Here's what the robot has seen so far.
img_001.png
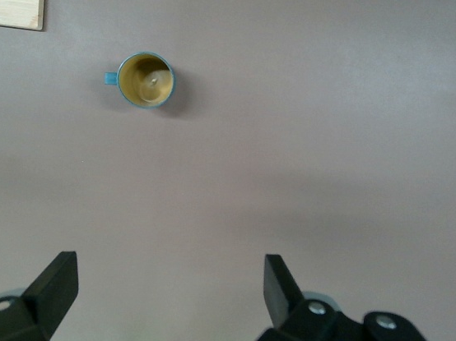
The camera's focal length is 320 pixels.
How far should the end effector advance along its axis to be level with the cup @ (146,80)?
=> The cup @ (146,80): 40.8 cm.
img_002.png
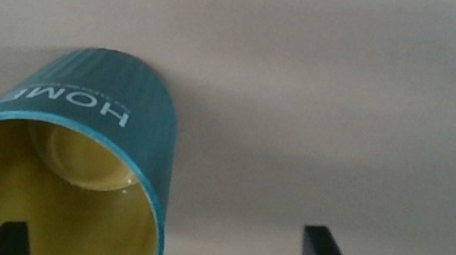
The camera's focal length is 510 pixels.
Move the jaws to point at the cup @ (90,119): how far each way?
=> Move 2.5 cm left and 4.0 cm up to align with the cup @ (90,119).
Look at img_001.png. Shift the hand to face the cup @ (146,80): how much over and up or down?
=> I'd say 7.0 cm left and 12.7 cm up.
